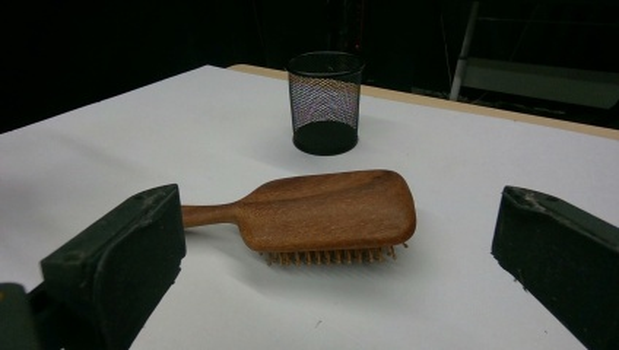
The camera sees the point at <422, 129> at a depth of 42.2 centimeters.
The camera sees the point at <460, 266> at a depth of 23.7 centimeters.
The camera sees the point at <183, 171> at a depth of 35.6 centimeters.
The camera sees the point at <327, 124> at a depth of 35.3 centimeters.
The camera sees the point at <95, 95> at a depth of 81.9 centimeters.
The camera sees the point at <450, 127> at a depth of 42.2 centimeters.
